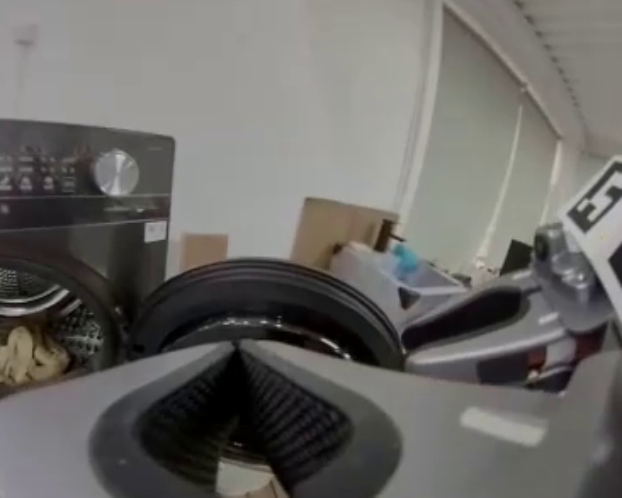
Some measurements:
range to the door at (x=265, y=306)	32.6 cm.
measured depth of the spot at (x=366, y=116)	120.6 cm.
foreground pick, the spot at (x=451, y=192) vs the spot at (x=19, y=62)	The spot at (x=19, y=62).
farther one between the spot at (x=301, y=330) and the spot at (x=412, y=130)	The spot at (x=412, y=130).
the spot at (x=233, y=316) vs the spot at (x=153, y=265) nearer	The spot at (x=233, y=316).
